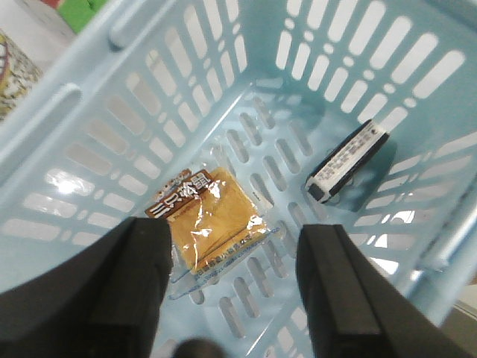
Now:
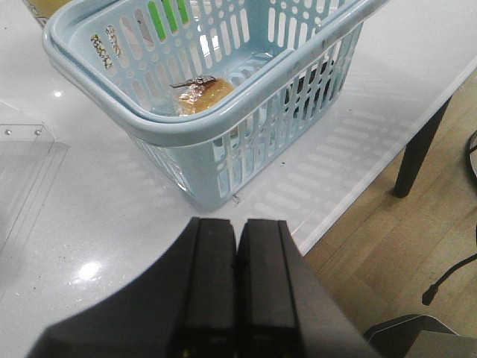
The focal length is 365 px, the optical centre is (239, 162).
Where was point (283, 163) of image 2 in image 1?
hidden
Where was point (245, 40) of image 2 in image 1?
[241, 70]
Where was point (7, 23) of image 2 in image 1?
out of view
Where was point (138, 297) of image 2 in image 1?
on the gripper
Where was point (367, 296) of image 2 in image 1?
hidden
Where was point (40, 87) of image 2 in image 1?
out of view
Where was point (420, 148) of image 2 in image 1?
hidden
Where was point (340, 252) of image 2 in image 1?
hidden
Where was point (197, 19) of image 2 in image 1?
[171, 91]
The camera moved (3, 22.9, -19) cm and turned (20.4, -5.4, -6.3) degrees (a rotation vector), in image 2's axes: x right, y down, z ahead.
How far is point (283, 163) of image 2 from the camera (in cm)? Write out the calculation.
Match in image 1: hidden, so can't triangulate
Estimated depth: about 46.0 cm
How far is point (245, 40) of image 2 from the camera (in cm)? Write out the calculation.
Match in image 1: (241, 70)
Lens distortion: small
Without the rotation = (241, 70) rotated by (-20.4, 5.4, 6.3) degrees = (278, 204)
Parallax in y = 204 - 40 = 164 px
Pixels from centre = 204 - 162 = 42 px
Depth = (focal length * move down - pixels from centre * move ahead) / parallax = (365 * 22.9 - 42 * (-19)) / 164 = (8358.5 - (-798)) / 164 = 9156.5 / 164 = 55.8 cm
